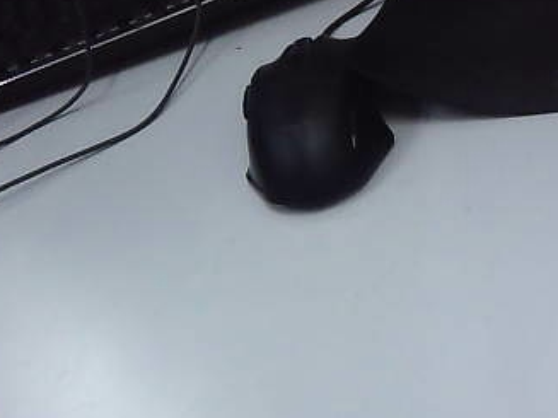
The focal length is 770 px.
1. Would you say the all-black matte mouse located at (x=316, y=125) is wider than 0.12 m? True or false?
False
